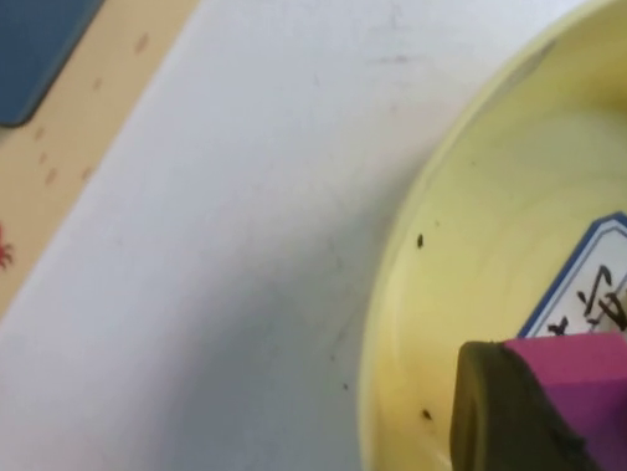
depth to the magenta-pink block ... 109 mm
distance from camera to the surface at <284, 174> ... 164 mm
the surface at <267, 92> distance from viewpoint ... 163 mm
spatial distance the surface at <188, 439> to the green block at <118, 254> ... green block not visible
